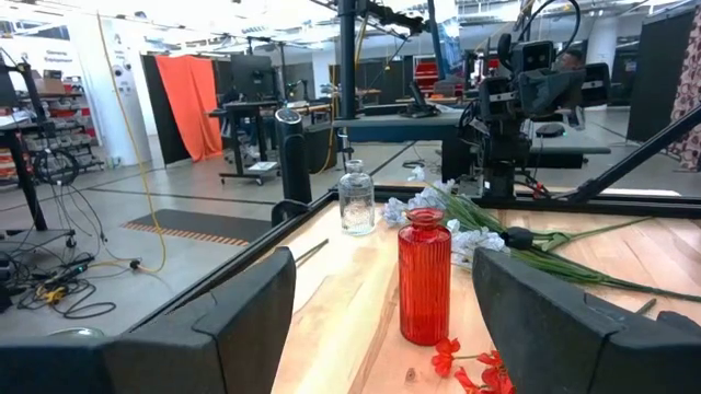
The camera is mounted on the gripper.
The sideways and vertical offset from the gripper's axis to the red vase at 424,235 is 5.4 cm to the right and 8.7 cm down.
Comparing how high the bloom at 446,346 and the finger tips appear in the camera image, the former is lower.
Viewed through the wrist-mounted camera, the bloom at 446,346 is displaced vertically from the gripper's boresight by 18.6 cm down.
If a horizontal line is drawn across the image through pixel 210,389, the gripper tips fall above it.
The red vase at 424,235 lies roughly 22.5 cm from the fingertips.
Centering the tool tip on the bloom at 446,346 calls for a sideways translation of 7.6 cm to the right.
